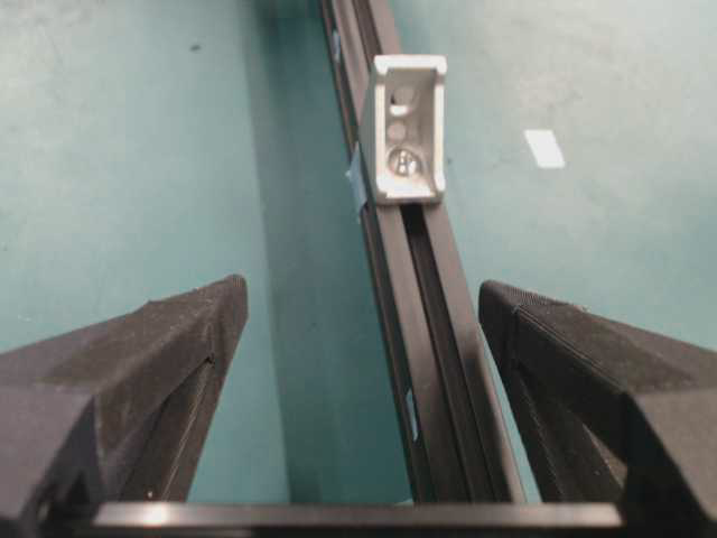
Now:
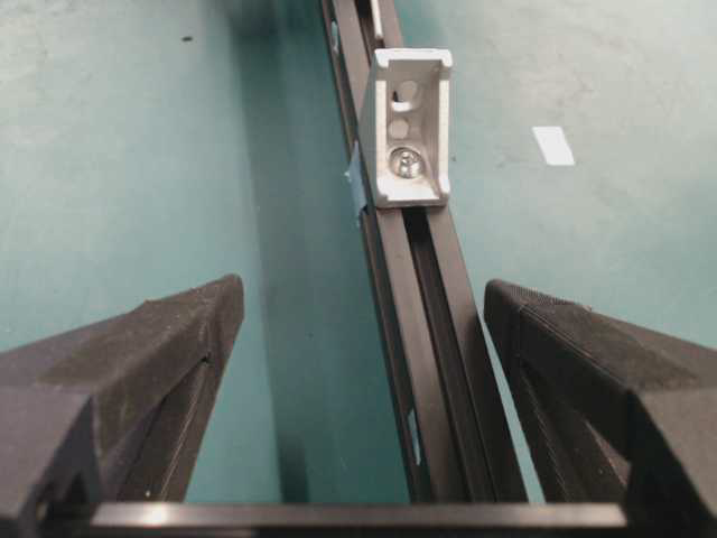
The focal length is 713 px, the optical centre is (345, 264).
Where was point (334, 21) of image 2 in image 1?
[335, 31]
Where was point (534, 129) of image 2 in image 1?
[526, 132]
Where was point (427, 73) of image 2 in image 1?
[423, 79]
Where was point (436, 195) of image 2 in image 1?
[432, 192]
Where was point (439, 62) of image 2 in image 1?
[434, 69]
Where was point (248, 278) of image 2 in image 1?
[253, 278]
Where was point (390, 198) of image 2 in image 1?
[388, 195]
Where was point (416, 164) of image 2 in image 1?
[413, 163]
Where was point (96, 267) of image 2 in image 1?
[110, 262]
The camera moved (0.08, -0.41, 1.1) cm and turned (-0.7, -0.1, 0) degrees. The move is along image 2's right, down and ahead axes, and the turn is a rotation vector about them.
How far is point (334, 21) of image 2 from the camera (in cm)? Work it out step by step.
Match in image 1: (335, 31)
Lens distortion: small
Corrected for the turn = (335, 31) rotated by (0.7, 0.1, 0) degrees = (336, 21)
Parallax in x = 336 - 334 = 2 px, too small to triangulate
Depth ≈ 21.7 cm
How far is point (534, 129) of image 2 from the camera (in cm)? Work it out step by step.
Match in image 1: (526, 132)
Lens distortion: small
Corrected for the turn = (526, 132) rotated by (0.7, 0.1, 0) degrees = (528, 123)
Parallax in x = 528 - 534 = -6 px, too small to triangulate
Depth ≈ 25.2 cm
